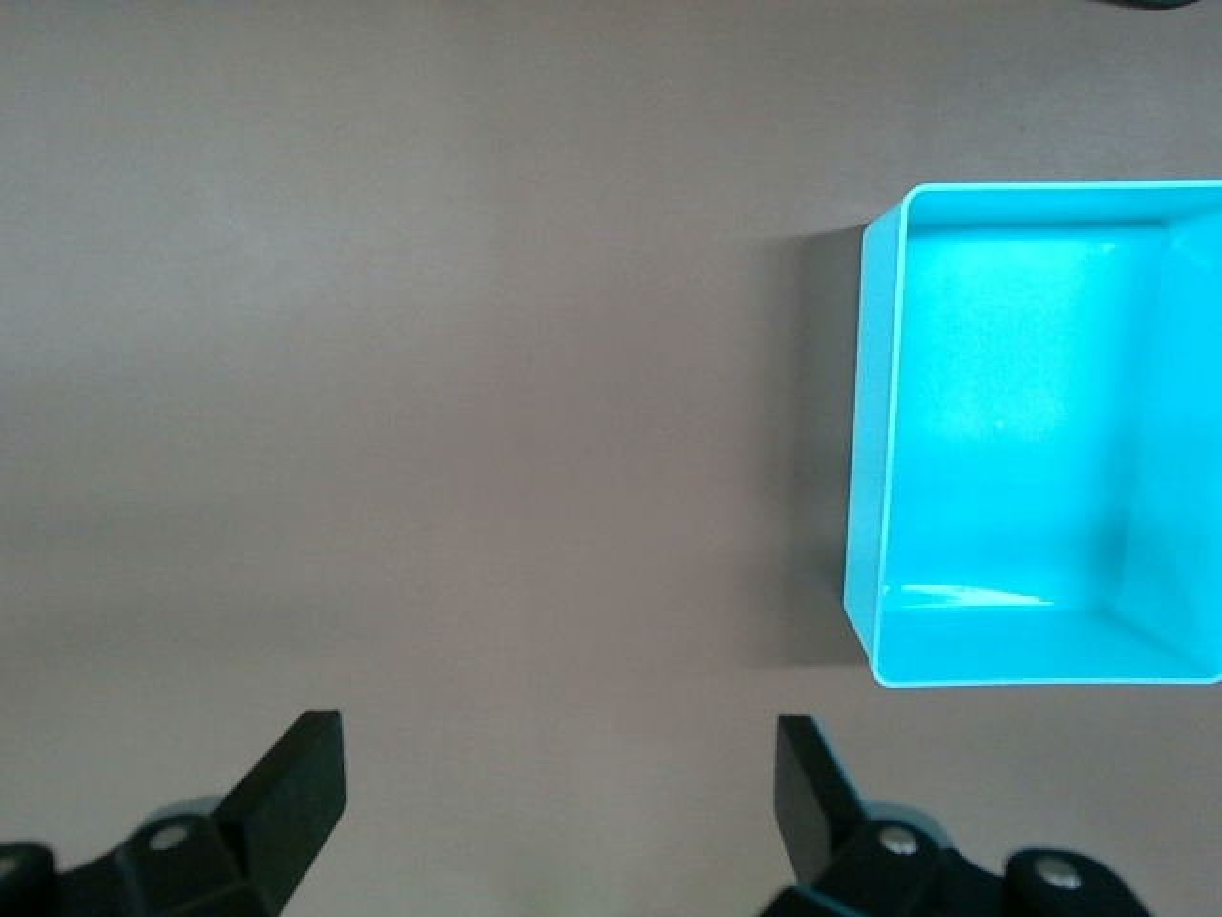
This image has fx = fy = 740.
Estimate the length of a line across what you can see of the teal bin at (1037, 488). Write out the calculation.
Real size ≈ 28.6 cm
Edges: (1032, 184), (1032, 682)
Size in the image = 682 - 184 = 498 px
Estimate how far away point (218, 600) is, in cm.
53.0
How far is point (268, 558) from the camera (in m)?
0.523
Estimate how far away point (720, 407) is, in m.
0.498
